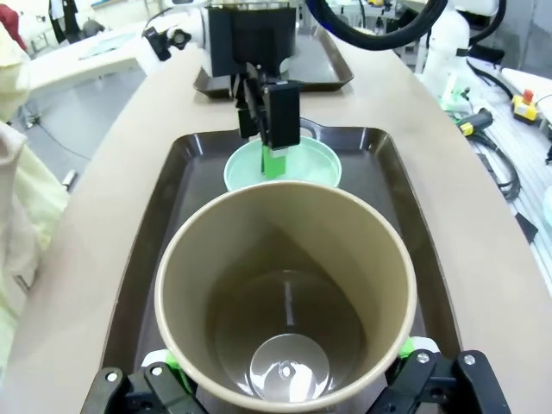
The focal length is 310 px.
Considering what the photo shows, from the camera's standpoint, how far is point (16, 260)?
0.862ft

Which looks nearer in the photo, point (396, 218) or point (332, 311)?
point (332, 311)

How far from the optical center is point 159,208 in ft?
1.076

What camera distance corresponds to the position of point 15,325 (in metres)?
0.250

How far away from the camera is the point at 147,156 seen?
0.424 metres

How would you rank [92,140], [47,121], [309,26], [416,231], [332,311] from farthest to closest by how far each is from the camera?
[47,121] → [92,140] → [309,26] → [416,231] → [332,311]

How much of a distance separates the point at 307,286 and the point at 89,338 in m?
0.222

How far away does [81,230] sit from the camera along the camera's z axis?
1.100 ft

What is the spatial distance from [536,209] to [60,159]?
8.754 ft

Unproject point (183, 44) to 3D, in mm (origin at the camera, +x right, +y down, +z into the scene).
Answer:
(-77, -141, 230)

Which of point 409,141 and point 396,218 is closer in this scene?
point 396,218

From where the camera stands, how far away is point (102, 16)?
320.9 cm

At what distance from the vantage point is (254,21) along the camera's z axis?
0.747 feet

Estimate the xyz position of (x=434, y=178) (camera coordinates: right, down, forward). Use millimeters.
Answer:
(205, -43, 366)

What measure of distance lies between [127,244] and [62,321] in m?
0.113

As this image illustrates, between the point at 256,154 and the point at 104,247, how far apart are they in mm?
200

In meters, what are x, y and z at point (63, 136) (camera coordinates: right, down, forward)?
(-1.784, -0.637, 2.175)

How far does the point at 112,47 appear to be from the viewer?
95.8cm

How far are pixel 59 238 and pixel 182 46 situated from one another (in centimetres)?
27.7

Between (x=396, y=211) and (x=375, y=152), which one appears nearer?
(x=396, y=211)

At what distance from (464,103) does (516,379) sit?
76.8 centimetres

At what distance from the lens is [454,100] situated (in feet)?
2.428

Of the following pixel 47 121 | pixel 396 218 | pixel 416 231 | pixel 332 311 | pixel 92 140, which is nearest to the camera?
pixel 332 311
